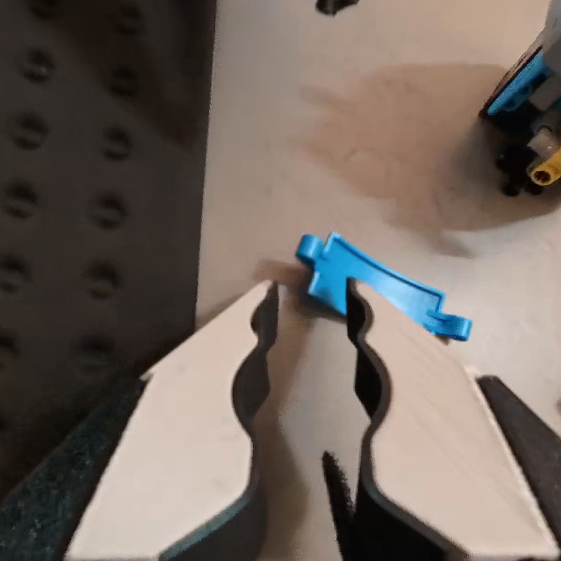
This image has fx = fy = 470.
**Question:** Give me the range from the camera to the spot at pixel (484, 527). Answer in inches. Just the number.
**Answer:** 2.4

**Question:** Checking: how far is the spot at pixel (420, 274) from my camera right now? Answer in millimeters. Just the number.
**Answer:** 177

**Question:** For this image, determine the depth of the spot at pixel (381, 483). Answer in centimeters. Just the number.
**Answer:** 6.8

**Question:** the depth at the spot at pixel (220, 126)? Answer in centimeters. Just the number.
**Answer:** 18.1

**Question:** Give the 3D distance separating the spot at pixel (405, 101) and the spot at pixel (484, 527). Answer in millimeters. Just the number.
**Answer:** 175

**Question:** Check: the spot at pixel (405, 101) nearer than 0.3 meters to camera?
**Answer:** Yes

